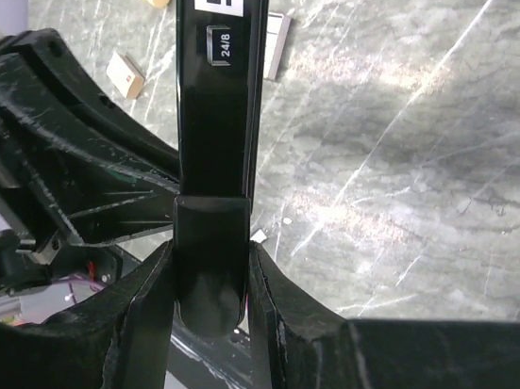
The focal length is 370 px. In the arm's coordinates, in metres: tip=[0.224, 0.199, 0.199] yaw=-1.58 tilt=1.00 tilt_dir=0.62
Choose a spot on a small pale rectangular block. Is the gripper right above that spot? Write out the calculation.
Small pale rectangular block: at (122, 72)
Spot straight below the gripper: (384, 206)
Offset right in the image: about -0.314 m
Offset up in the image: about 0.140 m
Image right, in the arm's axes = (cos(yaw), sin(yaw)) = (cos(-1.58), sin(-1.58)) = (-0.009, -1.000)
Image up, in the arm's axes = (-sin(yaw), cos(yaw)) = (1.000, -0.009)
Move = offset right * image right + offset up * image up = -0.314 * (-0.009, -1.000) + 0.140 * (1.000, -0.009) = (0.143, 0.313) m
New position = tip + move = (0.224, 0.199) + (0.143, 0.313) = (0.367, 0.512) m
Length of the move = sqrt(0.143^2 + 0.313^2) = 0.344 m
Lined up (within 0.02 m)? 0.344 >= 0.02, so no
